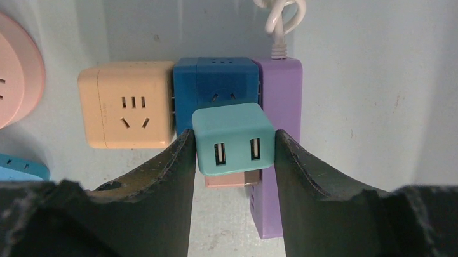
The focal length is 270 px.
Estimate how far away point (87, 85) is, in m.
0.18
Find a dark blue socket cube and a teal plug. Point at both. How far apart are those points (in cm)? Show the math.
Dark blue socket cube: pixel (215, 82), depth ≈ 18.8 cm
Teal plug: pixel (234, 129), depth ≈ 13.3 cm
Difference across the image ≈ 3.1 cm
Depth difference = 18.8 − 13.3 = 5.5 cm
Straight-line distance = √(difference across the image² + depth difference²) = √(3.1² + 5.5²) = 6.3 cm
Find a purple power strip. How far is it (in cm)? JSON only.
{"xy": [281, 71], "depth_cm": 20.1}
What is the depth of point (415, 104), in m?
0.28
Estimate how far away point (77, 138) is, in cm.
24.6
